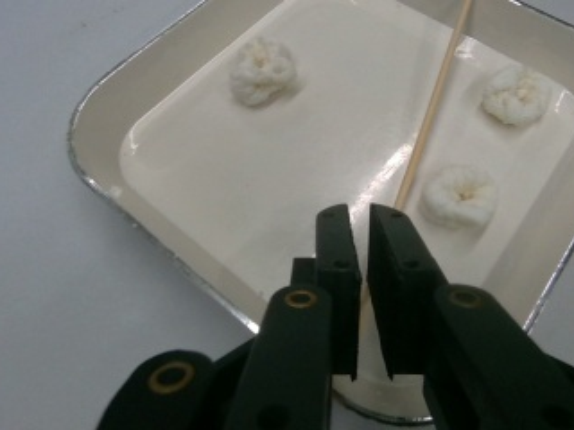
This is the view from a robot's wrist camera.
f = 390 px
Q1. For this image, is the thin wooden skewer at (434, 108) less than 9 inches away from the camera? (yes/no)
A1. Yes

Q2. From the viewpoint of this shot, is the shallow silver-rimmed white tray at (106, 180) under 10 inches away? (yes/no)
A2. Yes

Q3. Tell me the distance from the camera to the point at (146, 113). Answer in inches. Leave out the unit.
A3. 5.9

